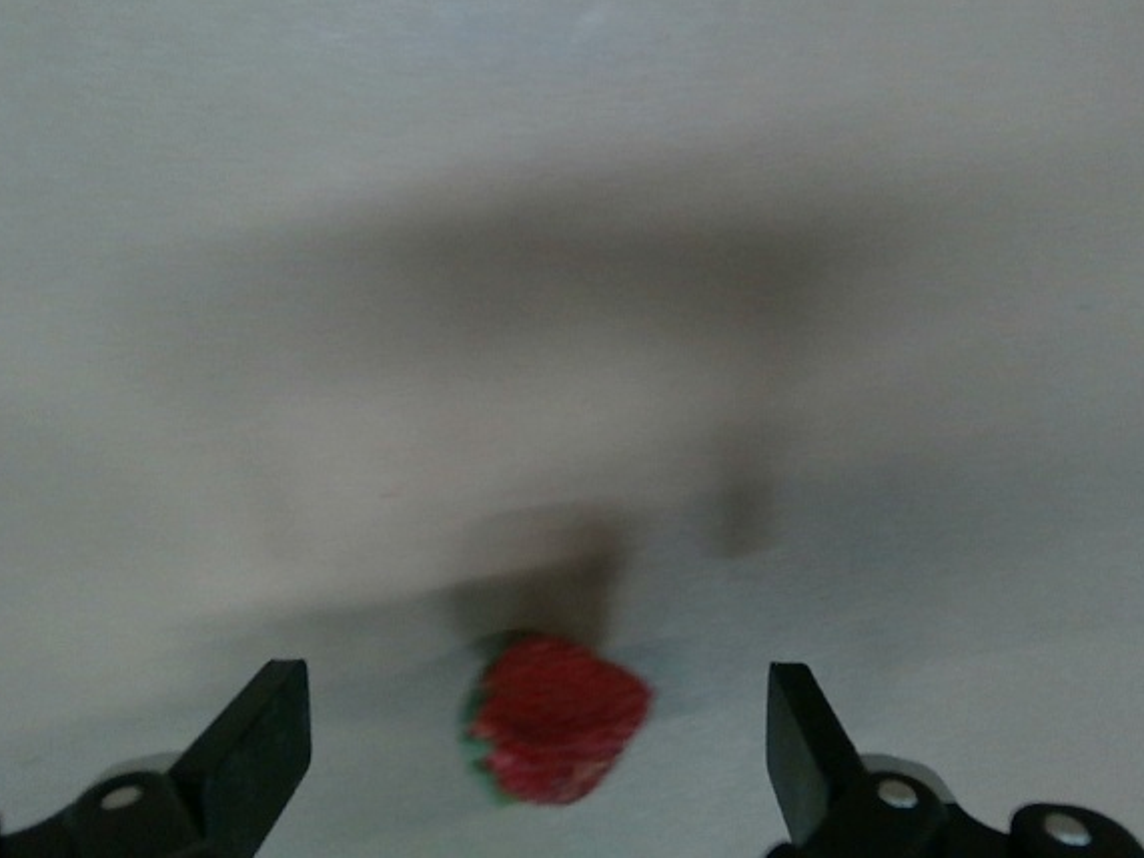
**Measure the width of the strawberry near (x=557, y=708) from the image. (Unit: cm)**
about 3.0cm

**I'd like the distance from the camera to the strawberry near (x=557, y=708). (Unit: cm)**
about 14.7cm

